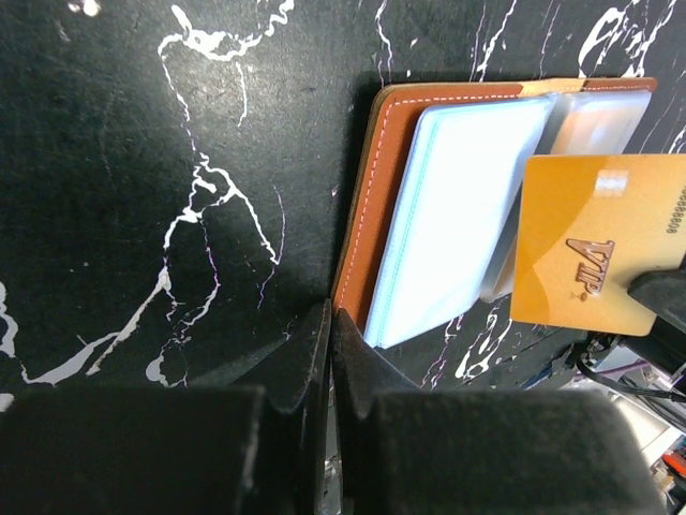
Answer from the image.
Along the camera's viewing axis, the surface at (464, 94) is 0.118 metres out.
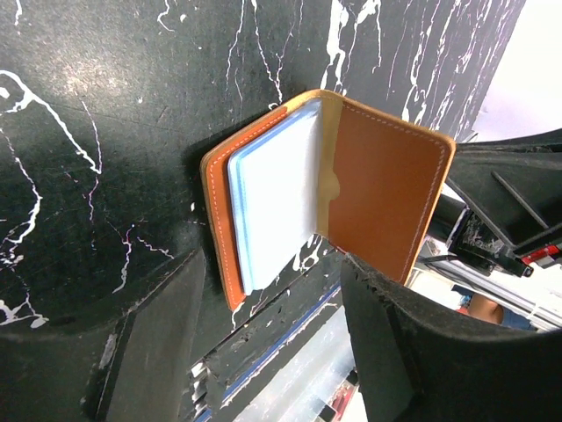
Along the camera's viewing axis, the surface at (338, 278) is 0.374 metres out.
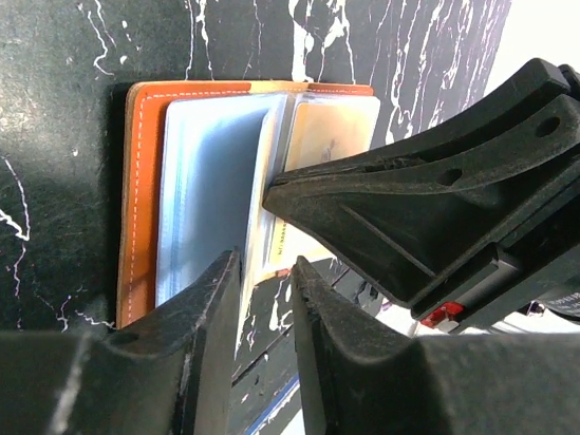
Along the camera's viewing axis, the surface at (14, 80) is 0.091 metres out.
